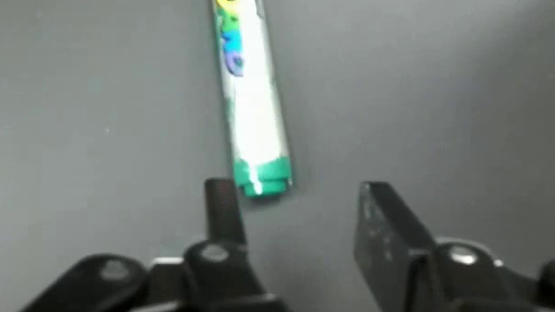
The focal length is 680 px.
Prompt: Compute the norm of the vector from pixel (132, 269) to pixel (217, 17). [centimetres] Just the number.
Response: 14.4

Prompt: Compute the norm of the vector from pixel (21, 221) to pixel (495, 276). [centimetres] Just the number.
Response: 17.5

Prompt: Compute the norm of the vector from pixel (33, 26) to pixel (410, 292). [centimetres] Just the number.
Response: 17.8

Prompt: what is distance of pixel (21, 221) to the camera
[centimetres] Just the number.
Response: 24.2

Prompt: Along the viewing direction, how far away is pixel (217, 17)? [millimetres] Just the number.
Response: 244

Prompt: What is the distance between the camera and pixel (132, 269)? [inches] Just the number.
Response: 4.7

